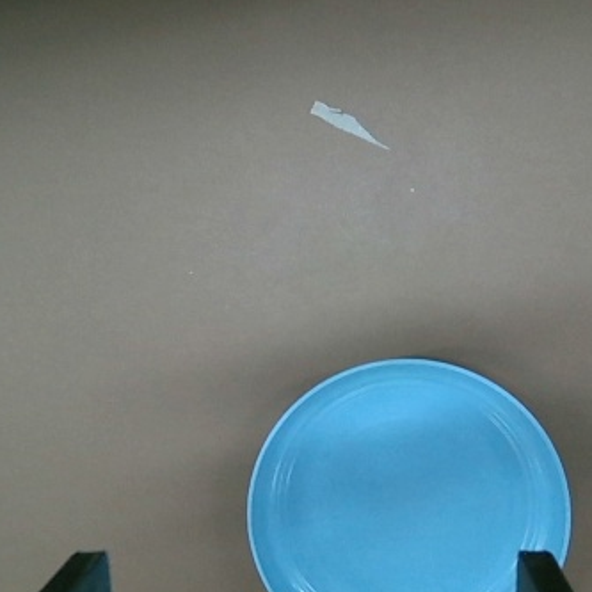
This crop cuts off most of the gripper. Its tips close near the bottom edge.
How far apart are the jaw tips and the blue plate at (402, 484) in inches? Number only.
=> 11.1
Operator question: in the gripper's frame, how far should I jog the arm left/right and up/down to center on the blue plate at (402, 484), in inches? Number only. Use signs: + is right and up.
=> [1.5, -3.0]
